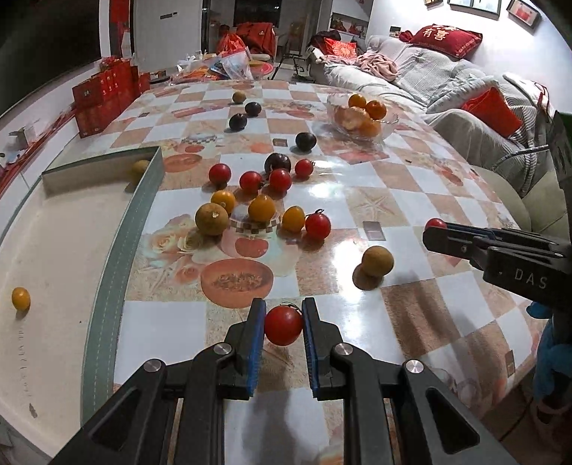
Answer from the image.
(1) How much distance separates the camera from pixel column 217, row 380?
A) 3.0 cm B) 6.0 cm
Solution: B) 6.0 cm
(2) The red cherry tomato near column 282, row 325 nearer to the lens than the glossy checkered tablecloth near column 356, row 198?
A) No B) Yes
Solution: B) Yes
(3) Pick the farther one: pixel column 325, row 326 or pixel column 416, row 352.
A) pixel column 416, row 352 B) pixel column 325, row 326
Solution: A) pixel column 416, row 352
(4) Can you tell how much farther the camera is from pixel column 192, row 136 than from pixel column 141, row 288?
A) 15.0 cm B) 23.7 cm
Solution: A) 15.0 cm
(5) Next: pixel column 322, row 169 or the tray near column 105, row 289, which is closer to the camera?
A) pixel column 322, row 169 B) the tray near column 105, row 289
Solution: B) the tray near column 105, row 289
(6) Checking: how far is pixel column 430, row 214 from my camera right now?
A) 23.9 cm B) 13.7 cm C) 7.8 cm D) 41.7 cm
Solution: A) 23.9 cm
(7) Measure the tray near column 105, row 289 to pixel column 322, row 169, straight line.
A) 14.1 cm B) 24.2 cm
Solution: B) 24.2 cm
